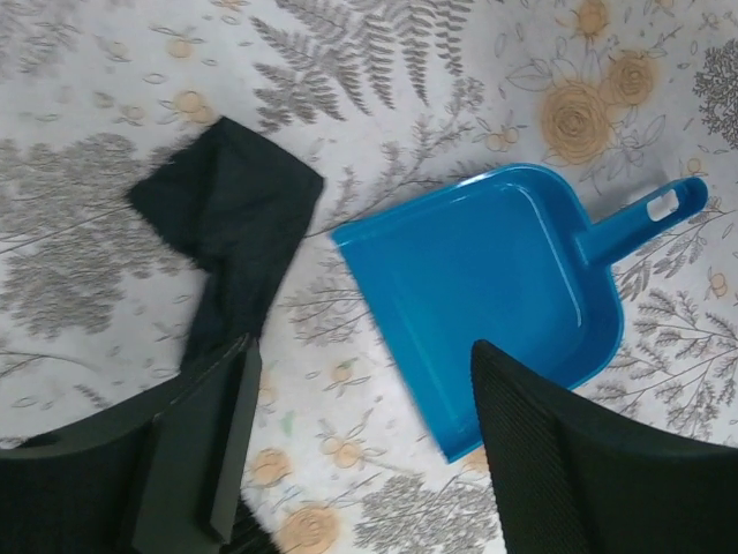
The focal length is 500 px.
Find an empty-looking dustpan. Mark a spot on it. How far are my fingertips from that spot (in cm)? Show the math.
Where the fingertips would meet: at (361, 345), depth ~ 14.9 cm
Empty-looking dustpan: at (480, 262), depth ~ 25.5 cm
Ahead = object depth - fingertip depth = 25.5 - 14.9 = 10.6 cm
Right of the fingertips ~ 5.9 cm
Down from the fingertips ~ -2.9 cm
Distance = sqrt(ahead**2 + right**2 + down**2) = sqrt(10.6**2 + 5.9**2 + (-2.9)**2) = 12.5 cm
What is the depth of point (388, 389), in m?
0.252
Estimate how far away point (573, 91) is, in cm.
26.3
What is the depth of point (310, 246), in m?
0.240
